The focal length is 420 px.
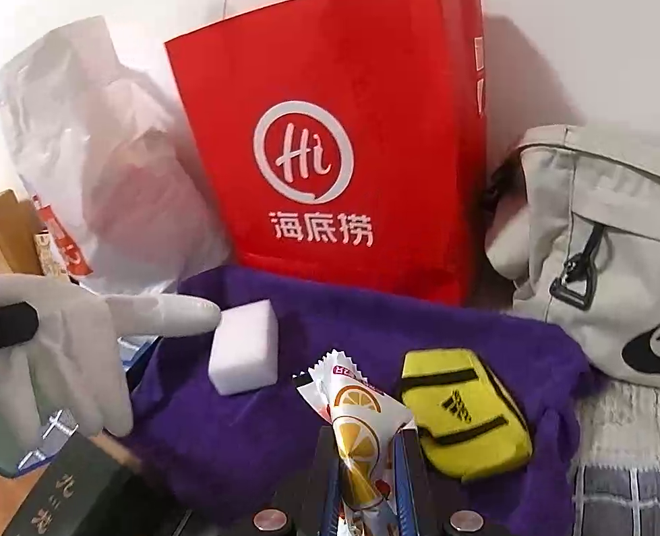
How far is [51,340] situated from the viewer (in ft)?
0.516

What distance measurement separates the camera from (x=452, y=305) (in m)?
0.329

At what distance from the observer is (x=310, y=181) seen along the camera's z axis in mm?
318

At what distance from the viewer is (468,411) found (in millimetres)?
248

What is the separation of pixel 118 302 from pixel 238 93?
189 millimetres

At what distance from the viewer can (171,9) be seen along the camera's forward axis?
39.7 centimetres

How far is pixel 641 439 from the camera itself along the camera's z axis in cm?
21.4

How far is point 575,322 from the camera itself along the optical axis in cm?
25.9

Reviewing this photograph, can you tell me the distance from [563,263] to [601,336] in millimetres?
60

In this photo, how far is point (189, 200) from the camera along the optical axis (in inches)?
16.24

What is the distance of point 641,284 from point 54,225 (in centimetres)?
51.3

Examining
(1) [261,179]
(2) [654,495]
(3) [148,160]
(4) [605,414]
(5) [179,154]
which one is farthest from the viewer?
(5) [179,154]

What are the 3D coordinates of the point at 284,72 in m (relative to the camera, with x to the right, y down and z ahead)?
(-0.035, -0.140, 0.272)

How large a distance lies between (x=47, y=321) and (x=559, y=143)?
30.6 centimetres

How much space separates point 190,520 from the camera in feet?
0.778

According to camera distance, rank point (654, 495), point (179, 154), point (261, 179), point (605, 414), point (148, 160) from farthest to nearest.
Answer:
1. point (179, 154)
2. point (148, 160)
3. point (261, 179)
4. point (605, 414)
5. point (654, 495)

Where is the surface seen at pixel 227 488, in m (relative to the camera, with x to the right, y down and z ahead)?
(-0.072, 0.144, 0.244)

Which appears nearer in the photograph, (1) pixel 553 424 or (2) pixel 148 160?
(1) pixel 553 424

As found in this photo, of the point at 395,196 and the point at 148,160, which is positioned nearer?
the point at 395,196

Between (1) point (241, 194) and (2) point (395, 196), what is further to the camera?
(1) point (241, 194)

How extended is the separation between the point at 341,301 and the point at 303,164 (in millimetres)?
120

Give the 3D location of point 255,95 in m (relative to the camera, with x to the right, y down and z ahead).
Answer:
(-0.058, -0.132, 0.293)

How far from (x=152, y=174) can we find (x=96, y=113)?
0.090 metres
